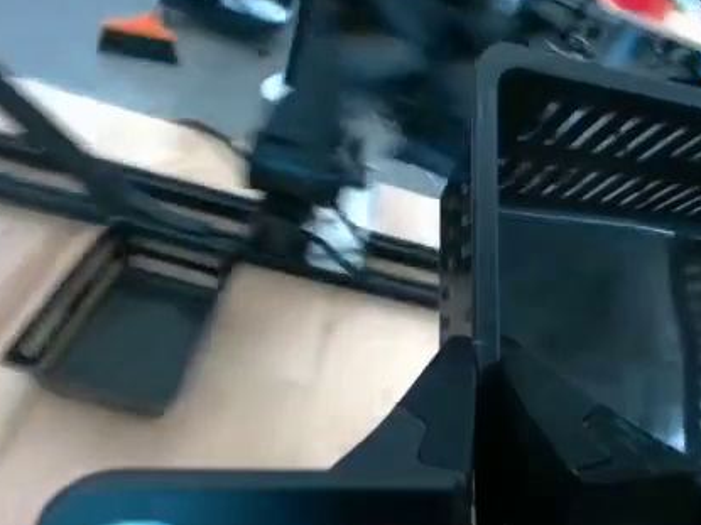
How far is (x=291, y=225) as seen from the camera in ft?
1.718

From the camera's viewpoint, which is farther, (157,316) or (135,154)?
(135,154)

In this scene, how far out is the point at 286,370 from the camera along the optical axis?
476 millimetres

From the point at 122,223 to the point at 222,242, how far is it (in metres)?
0.081

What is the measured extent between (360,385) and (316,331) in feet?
0.215

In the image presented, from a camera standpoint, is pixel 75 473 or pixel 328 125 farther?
pixel 328 125

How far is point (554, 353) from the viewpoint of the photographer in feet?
0.558

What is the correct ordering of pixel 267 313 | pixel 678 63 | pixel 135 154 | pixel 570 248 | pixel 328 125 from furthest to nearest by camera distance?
pixel 678 63 → pixel 135 154 → pixel 267 313 → pixel 328 125 → pixel 570 248

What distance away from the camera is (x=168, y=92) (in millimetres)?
2045

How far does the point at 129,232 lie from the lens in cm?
49.4

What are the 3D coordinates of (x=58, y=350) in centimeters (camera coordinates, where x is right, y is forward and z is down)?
(-21.0, 42.8, 6.4)

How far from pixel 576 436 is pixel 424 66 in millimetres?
210

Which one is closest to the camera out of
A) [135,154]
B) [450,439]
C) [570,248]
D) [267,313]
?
[450,439]

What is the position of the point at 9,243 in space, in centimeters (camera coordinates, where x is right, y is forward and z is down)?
(-28.5, 50.3, -1.6)

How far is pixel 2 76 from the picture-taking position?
449 millimetres

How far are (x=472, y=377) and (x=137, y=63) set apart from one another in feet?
7.563

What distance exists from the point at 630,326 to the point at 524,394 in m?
0.124

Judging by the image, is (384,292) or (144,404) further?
(384,292)

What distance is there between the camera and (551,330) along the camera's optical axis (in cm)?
17.2

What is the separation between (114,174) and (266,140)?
15.5 centimetres

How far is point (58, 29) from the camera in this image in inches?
83.88

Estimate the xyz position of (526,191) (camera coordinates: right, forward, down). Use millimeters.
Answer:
(56, 169, -23)

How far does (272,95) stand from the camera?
484mm
